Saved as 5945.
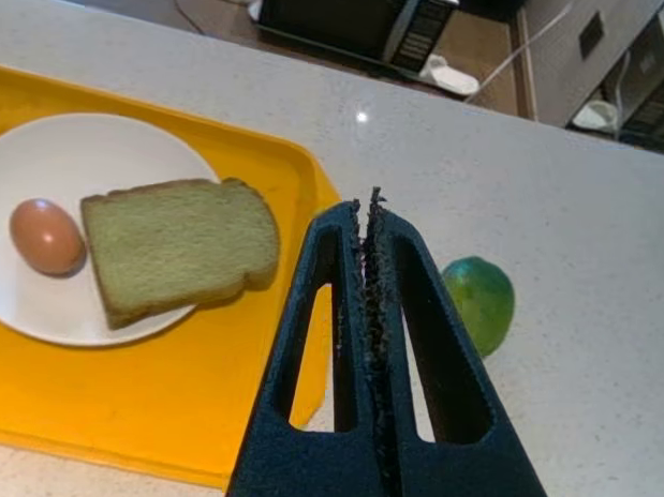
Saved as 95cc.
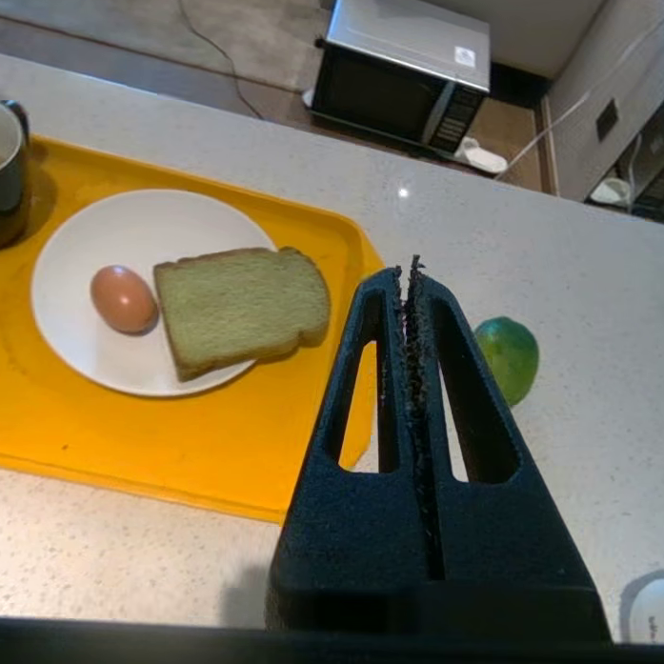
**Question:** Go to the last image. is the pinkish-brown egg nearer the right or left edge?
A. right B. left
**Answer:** B

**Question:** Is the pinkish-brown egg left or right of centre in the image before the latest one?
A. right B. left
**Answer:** B

